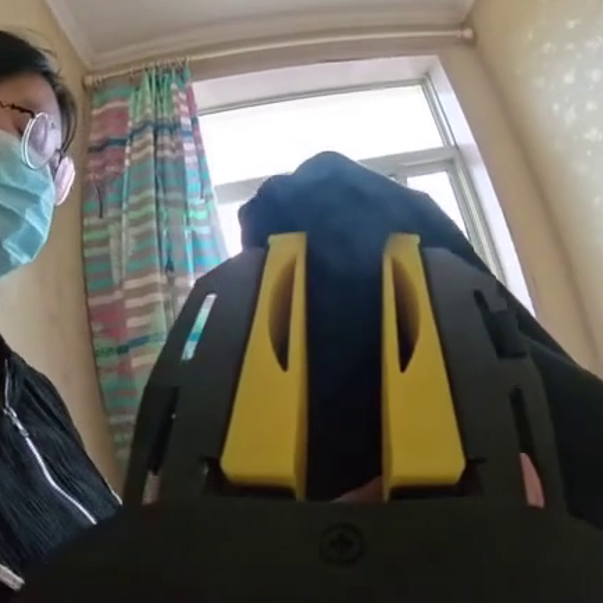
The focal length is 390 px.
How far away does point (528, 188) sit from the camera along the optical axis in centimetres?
192.0

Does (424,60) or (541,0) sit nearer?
(541,0)

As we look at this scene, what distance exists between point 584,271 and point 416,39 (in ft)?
5.786

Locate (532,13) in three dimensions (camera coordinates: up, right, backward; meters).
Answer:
(1.510, 1.230, -1.446)

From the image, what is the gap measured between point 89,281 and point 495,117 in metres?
2.489

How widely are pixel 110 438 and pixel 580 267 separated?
2612 mm

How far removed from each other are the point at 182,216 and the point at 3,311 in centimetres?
91.1

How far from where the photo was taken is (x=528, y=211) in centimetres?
190.5

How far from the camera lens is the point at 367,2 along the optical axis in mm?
1907

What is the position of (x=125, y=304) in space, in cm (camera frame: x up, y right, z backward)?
(-3.2, -78.8, -165.7)

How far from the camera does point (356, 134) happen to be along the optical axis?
2.254 metres

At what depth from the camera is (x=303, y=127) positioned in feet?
7.421

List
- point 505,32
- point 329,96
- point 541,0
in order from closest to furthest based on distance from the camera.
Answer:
point 541,0 < point 505,32 < point 329,96

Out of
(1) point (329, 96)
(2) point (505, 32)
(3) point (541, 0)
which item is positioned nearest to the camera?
(3) point (541, 0)

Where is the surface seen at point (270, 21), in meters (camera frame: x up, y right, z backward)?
(1.694, -0.229, -1.971)

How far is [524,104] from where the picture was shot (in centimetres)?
179.6

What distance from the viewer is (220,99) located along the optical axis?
2.176 meters

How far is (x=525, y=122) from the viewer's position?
1.849m

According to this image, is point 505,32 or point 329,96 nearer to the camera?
point 505,32

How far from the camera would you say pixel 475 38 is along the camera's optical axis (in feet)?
6.516

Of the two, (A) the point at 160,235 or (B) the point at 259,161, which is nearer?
(A) the point at 160,235

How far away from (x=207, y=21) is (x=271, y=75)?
527mm

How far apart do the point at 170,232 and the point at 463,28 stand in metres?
2.257
